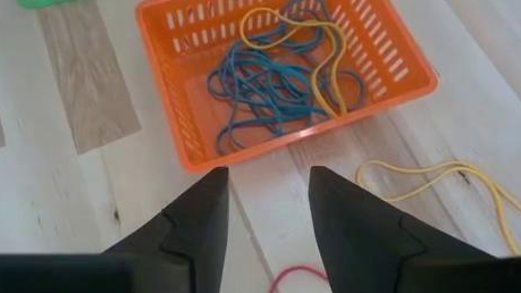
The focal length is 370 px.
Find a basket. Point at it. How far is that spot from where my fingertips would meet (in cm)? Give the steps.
Where the fingertips would meet: at (271, 180), depth ≈ 10.9 cm
Basket: at (190, 18), depth ≈ 24.8 cm
Forward = object depth − fingertip depth = 24.8 − 10.9 = 13.9 cm
Right of the fingertips ≈ -4.1 cm
Down from the fingertips ≈ -8.5 cm
Straight-line distance = √(forward² + right² + down²) = √(13.9² + (-4.1)² + (-8.5)²) = 16.8 cm
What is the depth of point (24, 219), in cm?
23.6
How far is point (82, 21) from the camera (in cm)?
28.9
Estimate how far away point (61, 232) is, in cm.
23.3
